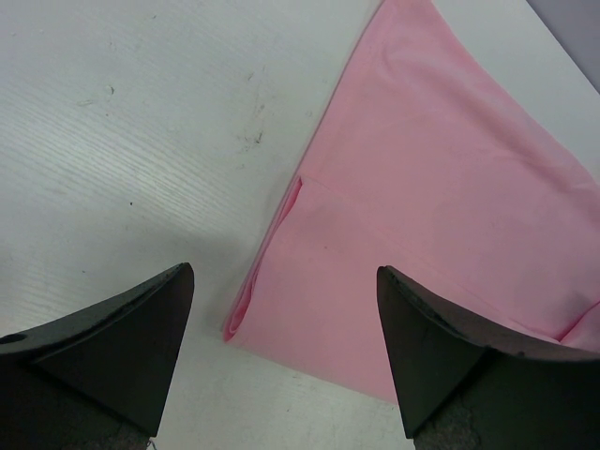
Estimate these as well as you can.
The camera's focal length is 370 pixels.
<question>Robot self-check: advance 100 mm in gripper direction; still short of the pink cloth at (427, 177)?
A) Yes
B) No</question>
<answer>A) Yes</answer>
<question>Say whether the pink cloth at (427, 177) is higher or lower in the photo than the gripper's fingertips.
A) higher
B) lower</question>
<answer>A) higher</answer>
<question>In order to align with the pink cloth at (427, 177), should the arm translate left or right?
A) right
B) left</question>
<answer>A) right</answer>
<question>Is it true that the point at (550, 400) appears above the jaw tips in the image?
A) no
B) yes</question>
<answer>A) no</answer>
